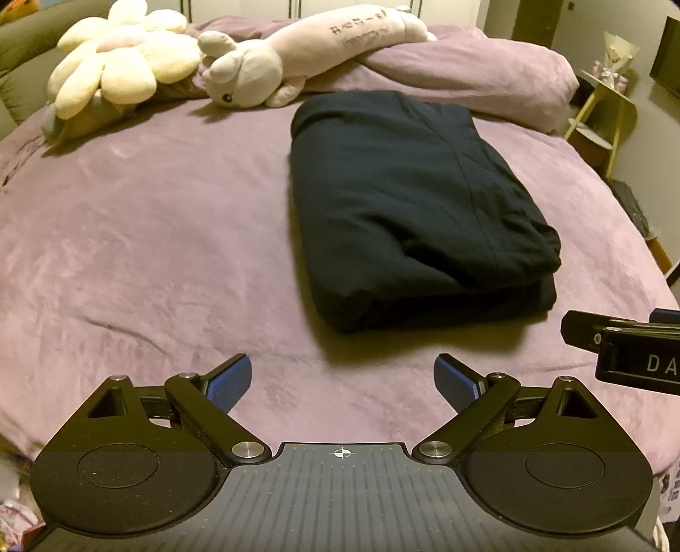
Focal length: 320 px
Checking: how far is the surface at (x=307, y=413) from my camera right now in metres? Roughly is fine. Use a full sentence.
The camera depth at the surface at (x=307, y=413) is 0.24 m.
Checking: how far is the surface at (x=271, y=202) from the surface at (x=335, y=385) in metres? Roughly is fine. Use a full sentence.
The direct distance between the surface at (x=271, y=202) and the surface at (x=335, y=385) works out to 0.26 m.
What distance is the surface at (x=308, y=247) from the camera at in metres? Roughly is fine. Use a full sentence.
The distance between the lens and the surface at (x=308, y=247) is 0.28 m.
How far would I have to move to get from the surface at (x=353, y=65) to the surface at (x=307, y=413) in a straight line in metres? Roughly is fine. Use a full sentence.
The surface at (x=307, y=413) lies at a distance from the surface at (x=353, y=65) of about 0.77 m.
